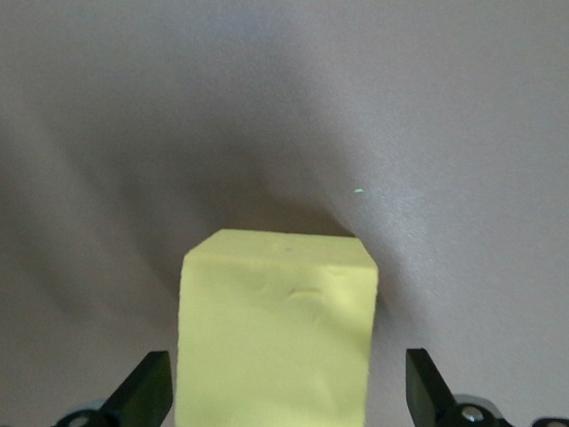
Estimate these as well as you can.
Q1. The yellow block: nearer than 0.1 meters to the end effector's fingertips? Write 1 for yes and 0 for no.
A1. 1

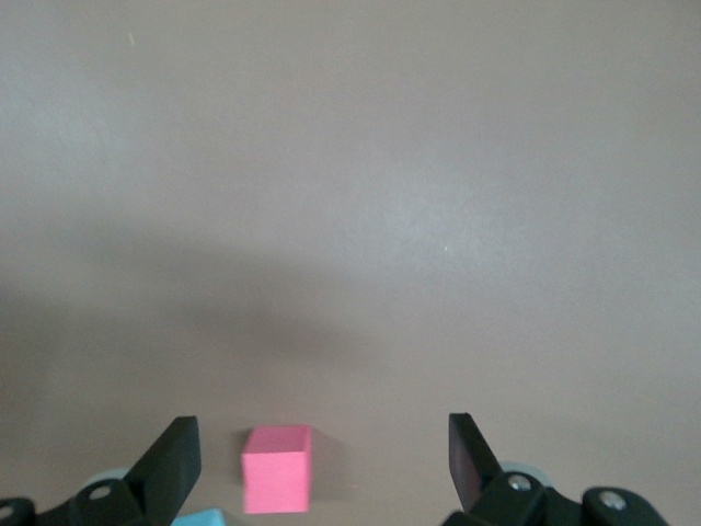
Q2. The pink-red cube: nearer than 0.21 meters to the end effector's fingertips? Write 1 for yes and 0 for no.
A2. 0

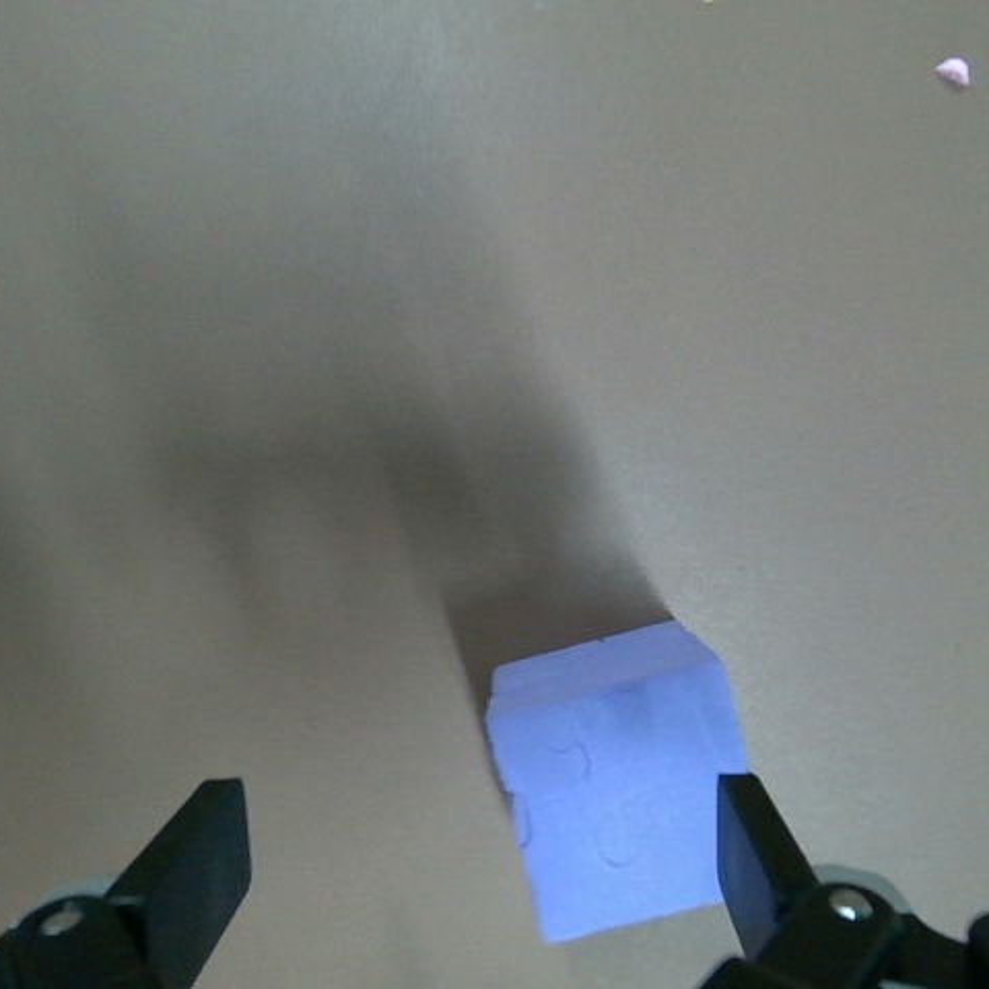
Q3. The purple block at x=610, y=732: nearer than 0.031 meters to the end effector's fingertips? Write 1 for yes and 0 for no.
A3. 0

